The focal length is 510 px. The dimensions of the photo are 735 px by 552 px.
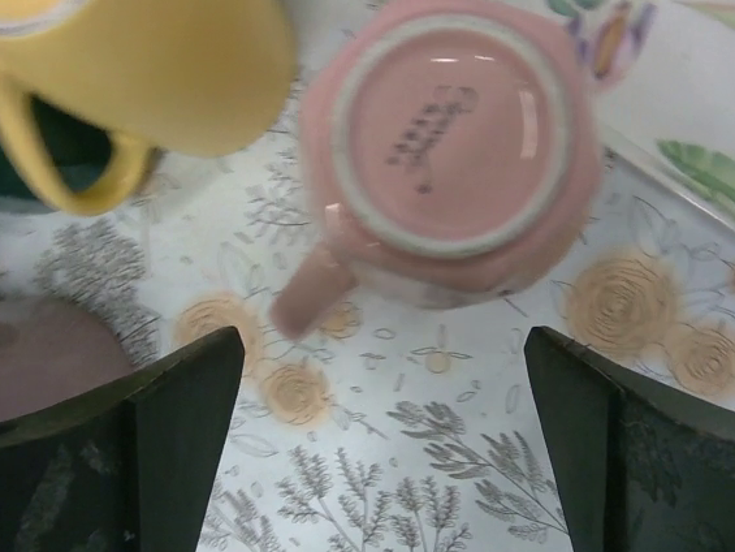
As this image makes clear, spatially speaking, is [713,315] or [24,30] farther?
[713,315]

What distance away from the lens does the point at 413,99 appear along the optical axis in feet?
0.331

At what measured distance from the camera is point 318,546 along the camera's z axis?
23.0 cm

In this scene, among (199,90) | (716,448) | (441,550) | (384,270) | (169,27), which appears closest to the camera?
(716,448)

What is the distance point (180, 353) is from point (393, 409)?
11.8 centimetres

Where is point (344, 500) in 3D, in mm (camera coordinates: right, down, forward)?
(-10, 100, 226)

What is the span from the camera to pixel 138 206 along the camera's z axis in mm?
229

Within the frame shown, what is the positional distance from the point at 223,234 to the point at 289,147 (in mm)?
48

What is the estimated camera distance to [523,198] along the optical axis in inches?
3.88

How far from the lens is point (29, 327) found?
7.99 inches

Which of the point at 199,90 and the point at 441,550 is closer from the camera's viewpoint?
the point at 199,90

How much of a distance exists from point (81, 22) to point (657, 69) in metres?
0.192

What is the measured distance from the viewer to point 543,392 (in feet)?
0.445

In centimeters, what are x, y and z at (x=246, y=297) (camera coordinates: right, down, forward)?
(-5.3, 0.9, 22.5)

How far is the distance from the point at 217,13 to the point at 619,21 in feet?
0.481

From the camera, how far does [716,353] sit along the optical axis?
0.652ft

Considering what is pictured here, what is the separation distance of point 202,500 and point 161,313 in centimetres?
12.7

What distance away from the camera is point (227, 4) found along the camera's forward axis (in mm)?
154

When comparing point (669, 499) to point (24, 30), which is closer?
point (669, 499)

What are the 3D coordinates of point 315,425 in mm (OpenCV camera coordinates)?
(-23, 66, 225)

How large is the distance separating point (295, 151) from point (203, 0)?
79mm

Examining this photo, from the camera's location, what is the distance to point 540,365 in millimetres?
138

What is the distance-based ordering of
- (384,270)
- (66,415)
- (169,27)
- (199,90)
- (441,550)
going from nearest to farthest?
(66,415) < (384,270) < (169,27) < (199,90) < (441,550)
